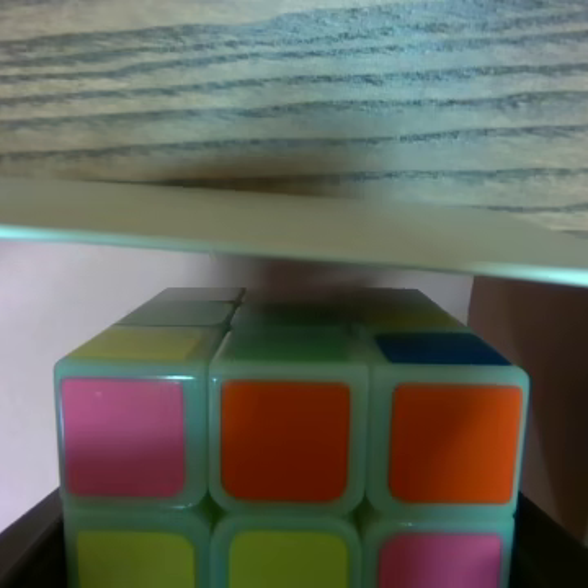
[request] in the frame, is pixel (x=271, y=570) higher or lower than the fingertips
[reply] Lower
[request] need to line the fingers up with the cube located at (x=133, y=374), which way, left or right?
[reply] Left
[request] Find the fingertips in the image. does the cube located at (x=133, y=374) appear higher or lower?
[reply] Higher
